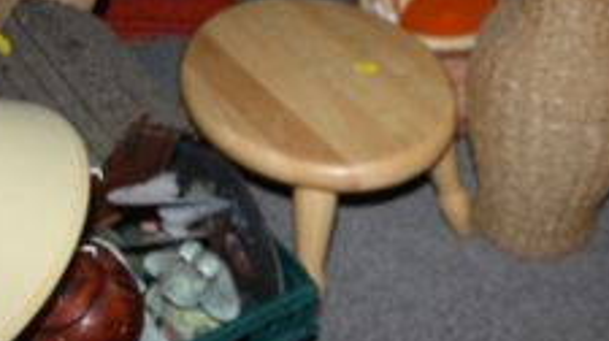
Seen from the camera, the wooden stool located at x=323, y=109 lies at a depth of 5.4 ft.
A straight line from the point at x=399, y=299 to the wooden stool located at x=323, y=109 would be 0.8 ft long.
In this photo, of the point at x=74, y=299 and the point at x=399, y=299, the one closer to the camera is the point at x=74, y=299.
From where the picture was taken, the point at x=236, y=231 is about 5.2 ft away.
